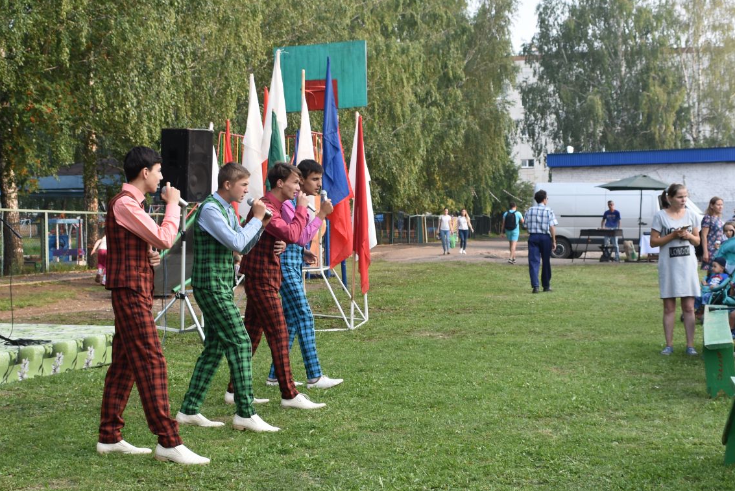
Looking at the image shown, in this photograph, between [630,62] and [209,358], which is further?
[630,62]

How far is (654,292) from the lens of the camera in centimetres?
1983

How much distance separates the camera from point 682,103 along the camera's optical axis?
2060 inches

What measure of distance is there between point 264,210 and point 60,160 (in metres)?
18.9

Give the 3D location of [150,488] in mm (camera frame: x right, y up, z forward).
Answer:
(-1229, -1374, 5677)

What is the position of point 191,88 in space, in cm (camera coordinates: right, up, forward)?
(-427, 381, 2477)

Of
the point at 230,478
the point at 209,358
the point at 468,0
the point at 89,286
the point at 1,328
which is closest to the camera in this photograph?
the point at 230,478

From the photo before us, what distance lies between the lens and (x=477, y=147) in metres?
47.2

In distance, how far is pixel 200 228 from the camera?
22.3ft

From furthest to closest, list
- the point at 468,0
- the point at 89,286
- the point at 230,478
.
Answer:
the point at 468,0, the point at 89,286, the point at 230,478

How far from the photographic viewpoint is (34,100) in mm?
23054

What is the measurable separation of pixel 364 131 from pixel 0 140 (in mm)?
13507

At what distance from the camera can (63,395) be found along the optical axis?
28.5ft

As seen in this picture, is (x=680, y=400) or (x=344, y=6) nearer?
(x=680, y=400)

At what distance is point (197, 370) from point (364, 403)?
164 centimetres

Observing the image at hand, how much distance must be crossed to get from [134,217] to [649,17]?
163 ft

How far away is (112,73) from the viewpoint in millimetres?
22970

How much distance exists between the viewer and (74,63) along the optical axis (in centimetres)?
2318

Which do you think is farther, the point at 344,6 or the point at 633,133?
the point at 633,133

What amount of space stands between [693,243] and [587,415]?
3.49 metres

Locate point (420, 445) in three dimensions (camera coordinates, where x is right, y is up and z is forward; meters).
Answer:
(0.35, -1.32, 6.68)

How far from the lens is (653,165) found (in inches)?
1576

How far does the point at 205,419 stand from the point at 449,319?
794 cm
